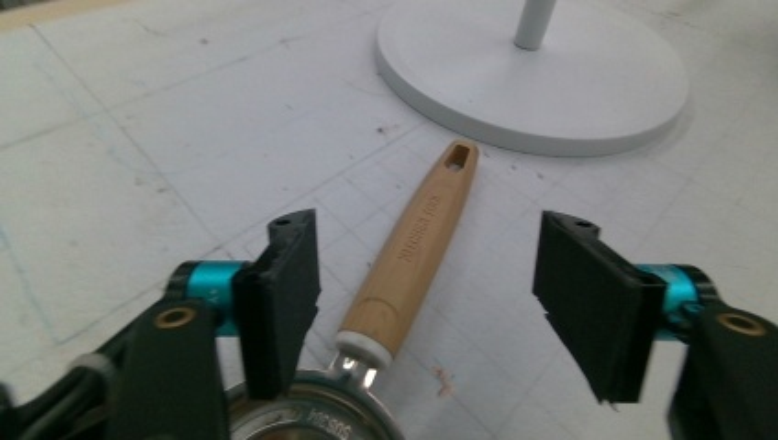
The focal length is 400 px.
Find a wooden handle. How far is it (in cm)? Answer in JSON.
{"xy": [393, 292], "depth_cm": 13.7}
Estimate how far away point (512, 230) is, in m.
0.182
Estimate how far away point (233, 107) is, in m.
0.230
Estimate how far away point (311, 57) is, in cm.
26.8
